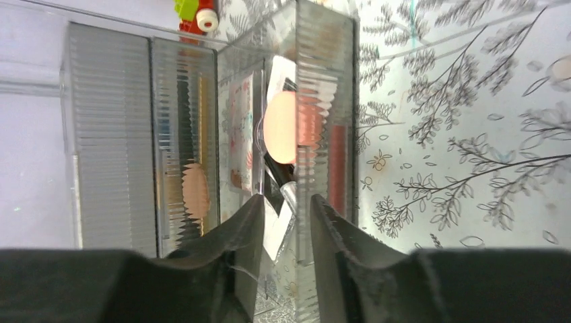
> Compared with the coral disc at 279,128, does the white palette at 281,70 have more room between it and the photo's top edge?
No
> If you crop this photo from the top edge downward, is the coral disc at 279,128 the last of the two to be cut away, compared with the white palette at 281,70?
Yes
